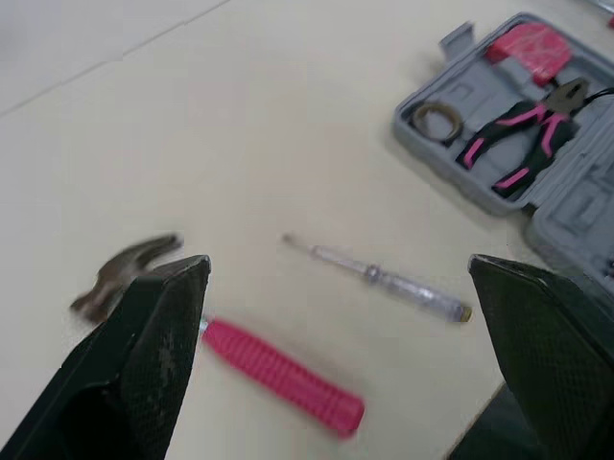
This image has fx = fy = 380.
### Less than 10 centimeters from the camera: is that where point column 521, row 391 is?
Yes

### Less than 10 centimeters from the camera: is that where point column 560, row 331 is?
Yes

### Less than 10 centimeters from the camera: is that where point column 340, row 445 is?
No

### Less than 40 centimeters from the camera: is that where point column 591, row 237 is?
Yes

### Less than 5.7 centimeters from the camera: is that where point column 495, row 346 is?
No

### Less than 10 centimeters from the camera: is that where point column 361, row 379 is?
No

